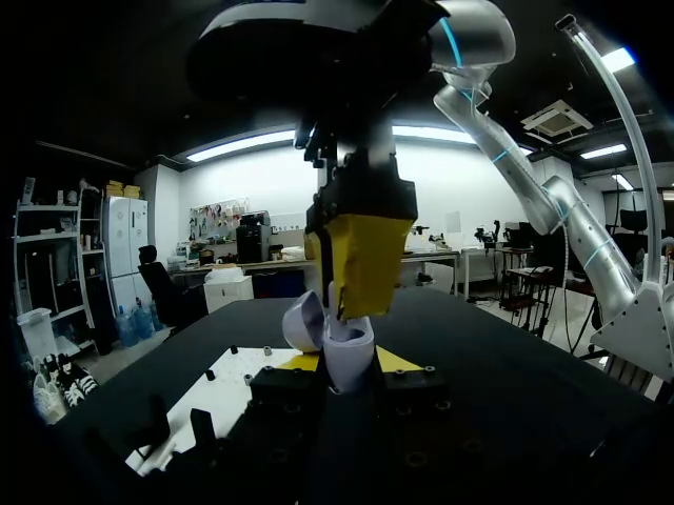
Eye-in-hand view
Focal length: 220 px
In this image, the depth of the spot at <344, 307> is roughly 7.7 centimetres.
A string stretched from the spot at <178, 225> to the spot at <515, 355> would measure 436.2 centimetres.
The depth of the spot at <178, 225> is 298.1 centimetres.
